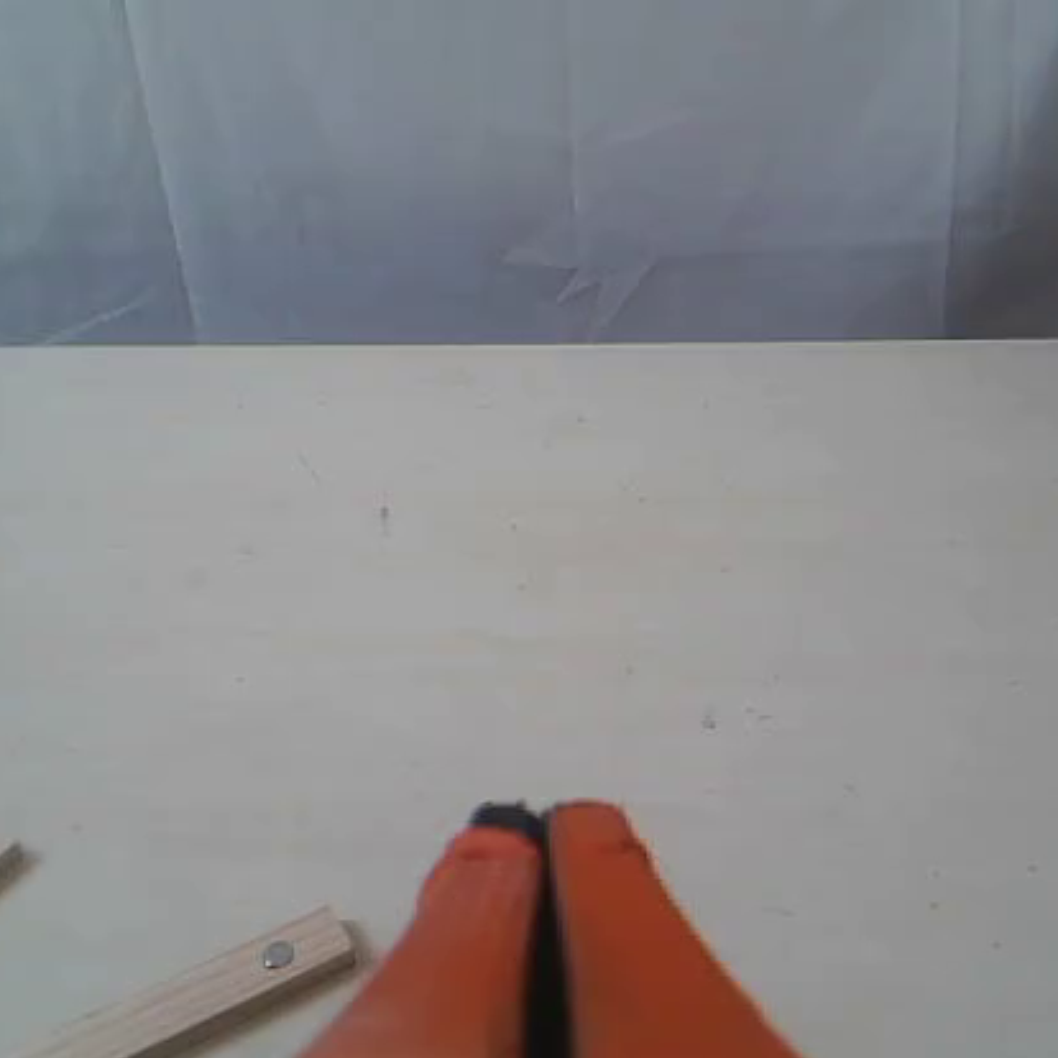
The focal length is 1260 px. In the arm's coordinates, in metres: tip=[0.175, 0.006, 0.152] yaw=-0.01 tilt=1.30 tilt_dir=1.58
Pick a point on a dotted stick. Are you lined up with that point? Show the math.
Dotted stick: pixel (131, 1038)
Going straight down, the gripper lands: below the picture
Error right in the picture ≈ -0.109 m
Error up in the picture ≈ 0.106 m
Picture right, in the arm's axes = (cos(yaw), sin(yaw)) = (cos(-0.01), sin(-0.01)) = (1.000, -0.010)
Picture up, in the arm's axes = (-sin(yaw), cos(yaw)) = (0.010, 1.000)
Move = error right × picture right + error up × picture up = -0.109 × (1.000, -0.010) + 0.106 × (0.010, 1.000) = (-0.108, 0.107) m
Target = tip + move = (0.175, 0.006) + (-0.108, 0.107) = (0.067, 0.113) m
Distance to move = √((-0.108)² + 0.107²) = 0.152 m
Lined up (within 0.02 m)? 0.152 ≥ 0.02, so no
